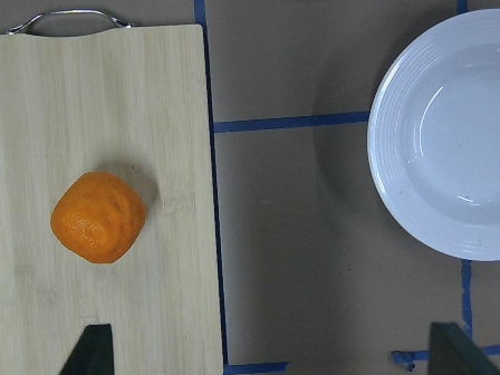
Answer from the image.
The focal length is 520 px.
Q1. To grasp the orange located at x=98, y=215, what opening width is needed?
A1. 71 millimetres

